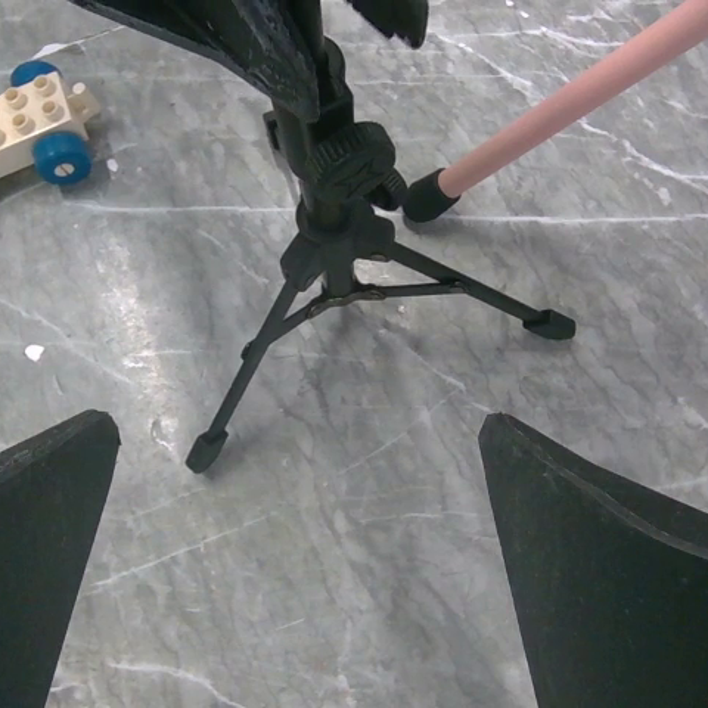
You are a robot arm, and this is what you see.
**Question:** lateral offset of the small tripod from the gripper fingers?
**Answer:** 1.1 cm to the right

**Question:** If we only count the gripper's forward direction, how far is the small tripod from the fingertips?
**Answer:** 6.0 cm

